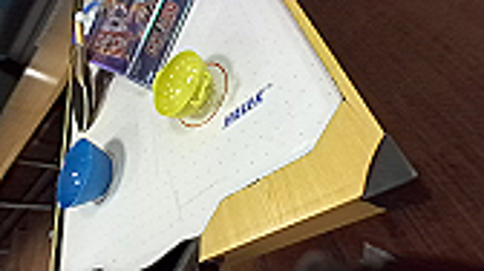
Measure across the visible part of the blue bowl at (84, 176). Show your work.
Physical size ≈ 14.4 cm
Edges: (84, 139), (84, 203)
Size in the image = 203 - 139 = 64 px
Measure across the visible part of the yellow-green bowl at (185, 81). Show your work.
Physical size ≈ 11.1 cm
Edges: (158, 109), (203, 64)
Size in the image = sqrt((203 - 158)^2 + (109 - 64)^2) = 64 px
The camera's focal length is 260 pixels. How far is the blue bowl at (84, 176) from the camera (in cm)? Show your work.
Distance = focal length * physical size / size in the image = 260 * 14.4 / 64 = 58.5 cm
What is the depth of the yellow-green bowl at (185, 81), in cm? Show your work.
Distance = focal length * physical size / size in the image = 260 * 11.1 / 64 = 45.1 cm
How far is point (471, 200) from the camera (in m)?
0.75
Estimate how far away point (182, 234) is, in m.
0.39
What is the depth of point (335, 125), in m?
0.28
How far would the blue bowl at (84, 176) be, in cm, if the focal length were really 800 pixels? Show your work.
Distance = focal length * physical size / size in the image = 800 * 14.4 / 64 = 180.0 cm
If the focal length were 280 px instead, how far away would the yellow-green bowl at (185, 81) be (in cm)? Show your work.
Distance = focal length * physical size / size in the image = 280 * 11.1 / 64 = 48.6 cm
